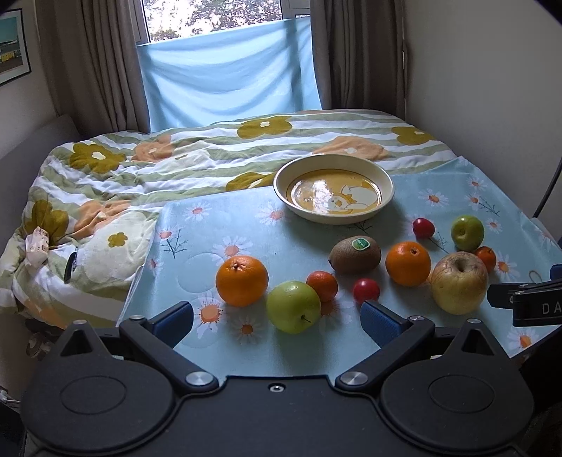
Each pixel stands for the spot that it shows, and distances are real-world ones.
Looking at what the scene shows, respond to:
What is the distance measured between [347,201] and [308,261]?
0.14 meters

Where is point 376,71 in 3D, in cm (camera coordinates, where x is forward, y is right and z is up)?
(128.4, 61.6, 107.1)

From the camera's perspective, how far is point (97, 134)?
1311mm

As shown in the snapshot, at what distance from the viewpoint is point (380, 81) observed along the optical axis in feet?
4.34

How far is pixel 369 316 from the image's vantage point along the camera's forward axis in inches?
4.98

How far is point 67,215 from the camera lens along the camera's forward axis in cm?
77.6

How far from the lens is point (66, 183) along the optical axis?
87.7 cm

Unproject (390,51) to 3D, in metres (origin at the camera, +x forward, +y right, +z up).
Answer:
(1.162, 0.689, 1.171)

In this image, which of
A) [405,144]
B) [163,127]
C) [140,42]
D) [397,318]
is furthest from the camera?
[163,127]

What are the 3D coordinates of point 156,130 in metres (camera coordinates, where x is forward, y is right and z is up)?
(1.564, -0.835, 0.788)

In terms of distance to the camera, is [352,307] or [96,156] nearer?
[352,307]

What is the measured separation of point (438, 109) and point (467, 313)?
129.5 centimetres

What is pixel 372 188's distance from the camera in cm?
43.8

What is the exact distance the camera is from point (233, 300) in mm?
285

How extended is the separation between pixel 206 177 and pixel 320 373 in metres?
0.85

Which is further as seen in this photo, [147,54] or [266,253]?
[147,54]

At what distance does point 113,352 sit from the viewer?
83 millimetres

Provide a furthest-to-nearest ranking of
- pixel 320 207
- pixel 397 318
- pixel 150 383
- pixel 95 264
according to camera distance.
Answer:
1. pixel 95 264
2. pixel 320 207
3. pixel 397 318
4. pixel 150 383

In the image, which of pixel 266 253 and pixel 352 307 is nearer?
pixel 352 307

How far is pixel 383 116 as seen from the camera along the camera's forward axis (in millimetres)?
1261

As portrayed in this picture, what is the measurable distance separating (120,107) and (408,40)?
1.80 meters

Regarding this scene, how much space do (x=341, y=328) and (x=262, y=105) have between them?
1628mm

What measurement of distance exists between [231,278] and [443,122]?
1372 mm
